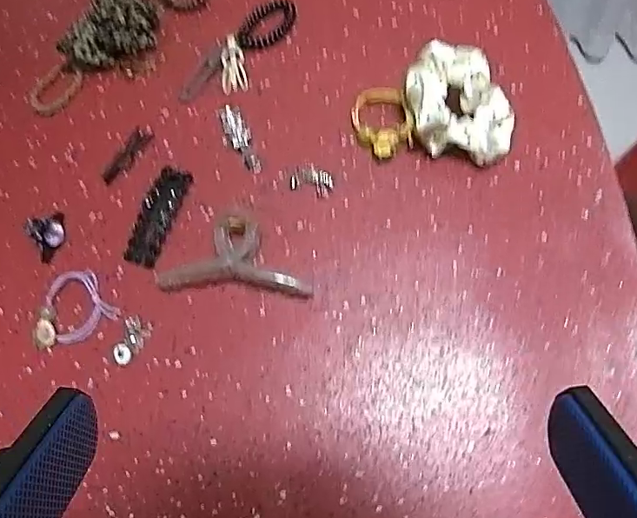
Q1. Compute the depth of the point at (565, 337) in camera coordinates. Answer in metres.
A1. The depth is 0.341 m.

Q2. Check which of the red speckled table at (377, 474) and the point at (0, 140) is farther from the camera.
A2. The point at (0, 140) is further.

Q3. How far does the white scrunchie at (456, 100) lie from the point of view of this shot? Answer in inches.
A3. Approximately 15.1 in.

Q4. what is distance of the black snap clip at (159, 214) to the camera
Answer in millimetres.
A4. 389 mm, roughly.

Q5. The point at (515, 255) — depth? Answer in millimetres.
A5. 363 mm, roughly.

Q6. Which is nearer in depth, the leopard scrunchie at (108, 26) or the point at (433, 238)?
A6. The nearer one is the point at (433, 238).

